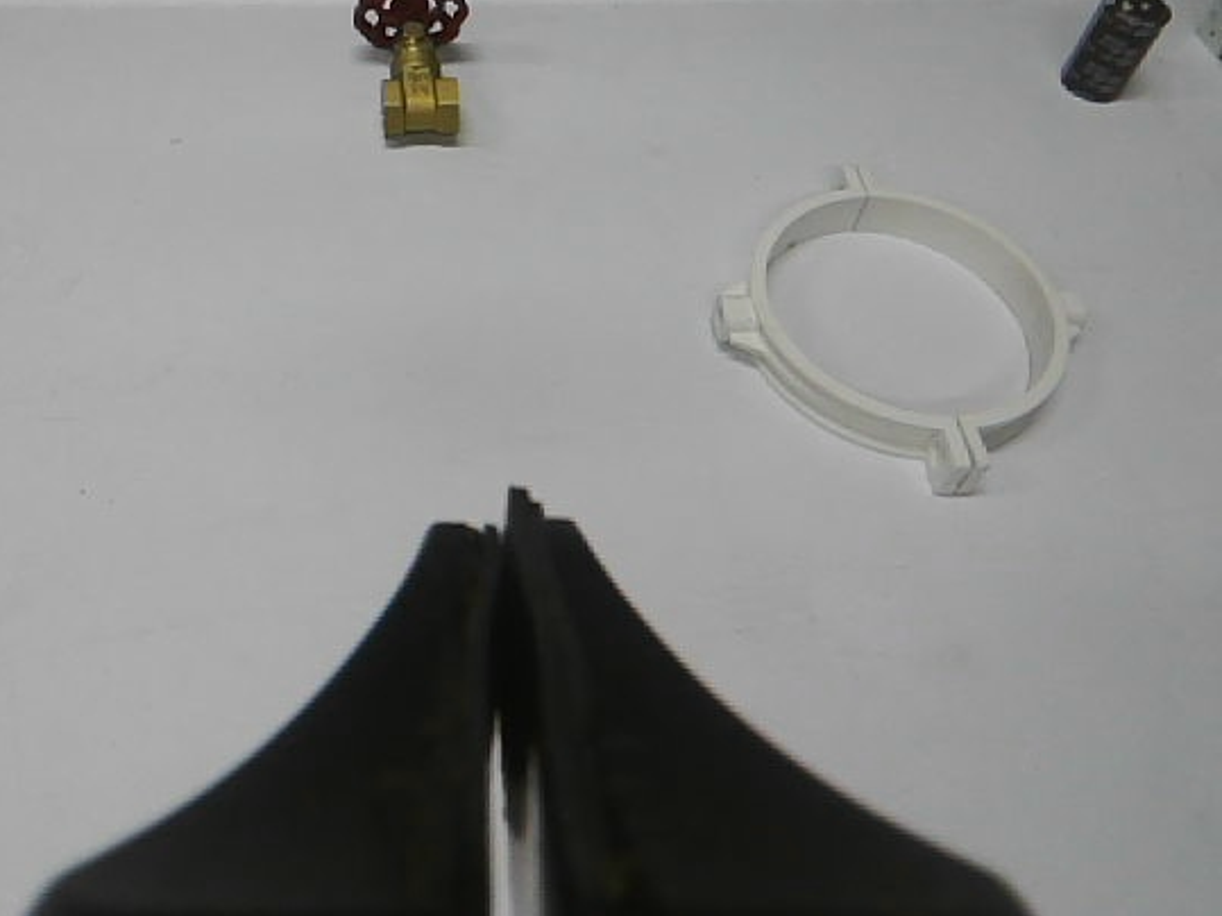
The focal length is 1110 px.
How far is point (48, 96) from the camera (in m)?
0.50
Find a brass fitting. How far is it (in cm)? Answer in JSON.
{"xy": [418, 96], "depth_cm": 48.2}
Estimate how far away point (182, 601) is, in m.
0.36
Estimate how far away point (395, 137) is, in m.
0.50
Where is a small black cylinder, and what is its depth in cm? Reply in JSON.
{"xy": [1127, 21], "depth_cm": 51.0}
